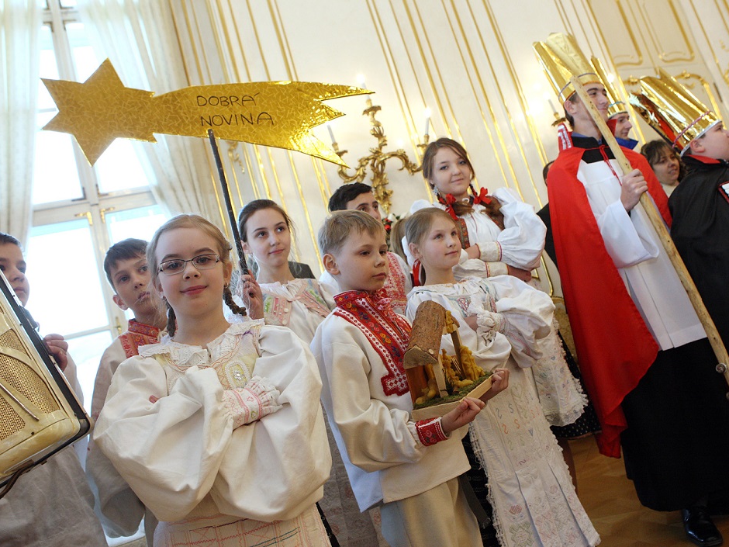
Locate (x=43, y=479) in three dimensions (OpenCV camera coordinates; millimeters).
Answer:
(-875, 561, 1744)

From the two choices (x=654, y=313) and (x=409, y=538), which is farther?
(x=654, y=313)

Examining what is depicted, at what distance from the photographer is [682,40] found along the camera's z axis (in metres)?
6.17

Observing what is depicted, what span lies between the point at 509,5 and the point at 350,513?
15.3 ft

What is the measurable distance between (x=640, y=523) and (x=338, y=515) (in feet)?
4.32

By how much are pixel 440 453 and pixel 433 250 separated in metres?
0.79

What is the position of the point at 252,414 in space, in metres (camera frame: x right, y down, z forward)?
(-0.24, 0.30, 1.35)

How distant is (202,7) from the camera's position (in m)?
4.95

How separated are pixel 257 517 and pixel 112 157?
4.77 metres

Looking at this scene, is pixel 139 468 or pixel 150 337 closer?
pixel 139 468

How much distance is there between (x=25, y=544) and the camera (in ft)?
5.36

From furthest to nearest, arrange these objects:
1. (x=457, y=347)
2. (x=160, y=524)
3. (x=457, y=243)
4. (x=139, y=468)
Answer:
(x=457, y=243), (x=457, y=347), (x=160, y=524), (x=139, y=468)

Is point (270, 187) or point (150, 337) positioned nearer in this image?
point (150, 337)

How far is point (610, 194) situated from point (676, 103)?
0.59 m

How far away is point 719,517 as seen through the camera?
8.07ft

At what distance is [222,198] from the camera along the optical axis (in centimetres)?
498

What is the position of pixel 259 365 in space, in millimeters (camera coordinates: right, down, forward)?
(-246, 215, 1480)

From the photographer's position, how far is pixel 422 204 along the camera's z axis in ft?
10.3

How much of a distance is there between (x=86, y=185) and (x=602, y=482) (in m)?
4.40

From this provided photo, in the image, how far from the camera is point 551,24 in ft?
17.7

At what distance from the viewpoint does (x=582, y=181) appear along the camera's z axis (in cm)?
279

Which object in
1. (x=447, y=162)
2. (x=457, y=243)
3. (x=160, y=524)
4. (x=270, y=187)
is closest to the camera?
(x=160, y=524)

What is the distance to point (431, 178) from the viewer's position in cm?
306
